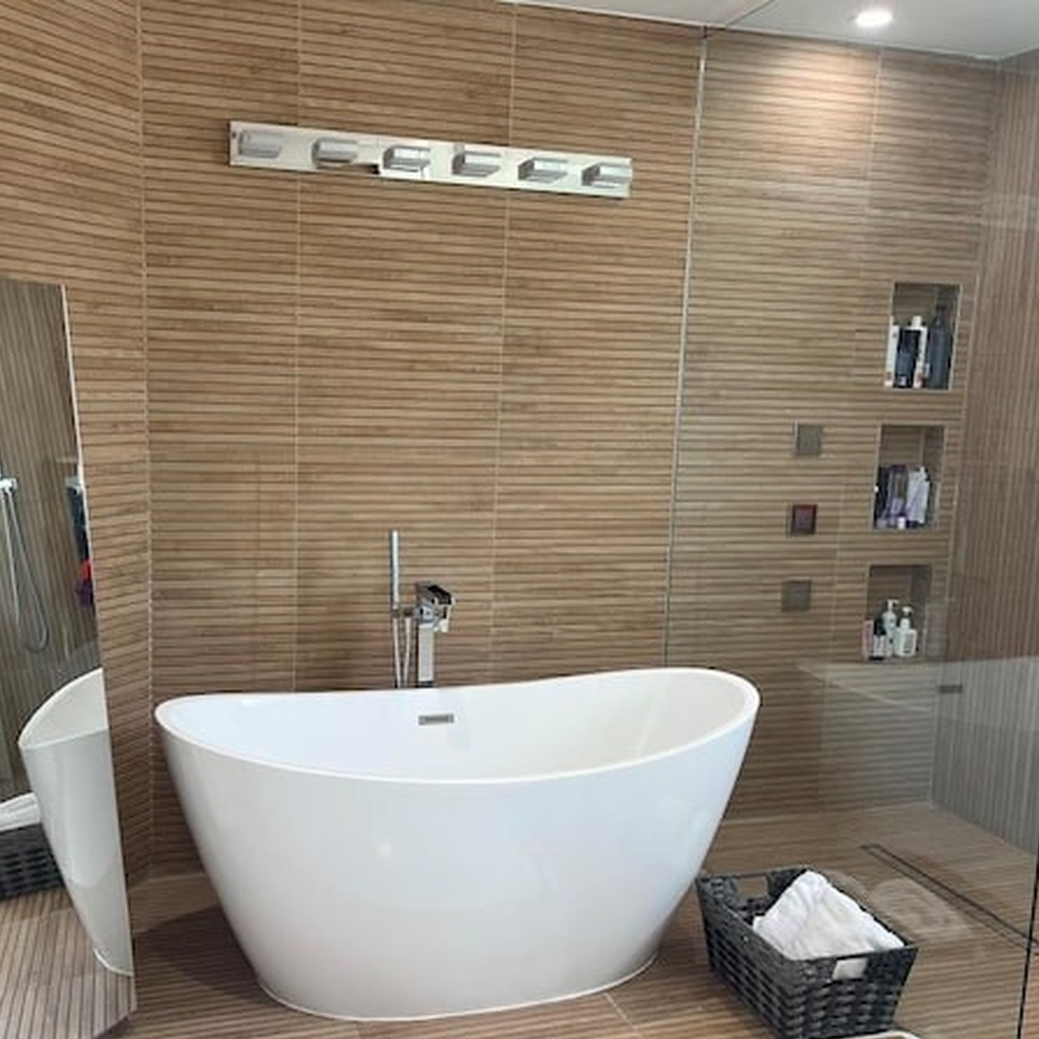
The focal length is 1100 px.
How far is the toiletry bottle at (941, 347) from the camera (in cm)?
311.0
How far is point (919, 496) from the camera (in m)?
3.17
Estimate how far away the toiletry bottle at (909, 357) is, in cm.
319.5
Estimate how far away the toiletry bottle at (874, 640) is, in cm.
332.4
